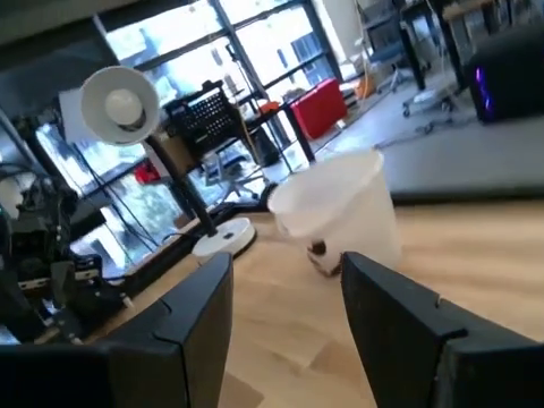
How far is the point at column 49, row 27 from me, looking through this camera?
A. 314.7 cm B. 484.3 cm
A. 314.7 cm
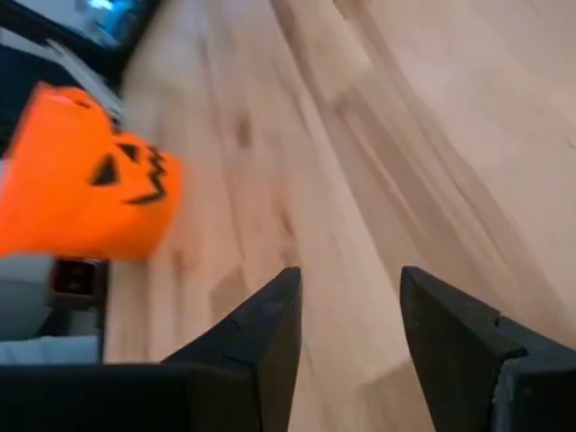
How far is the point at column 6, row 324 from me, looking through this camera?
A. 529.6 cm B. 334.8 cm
B. 334.8 cm
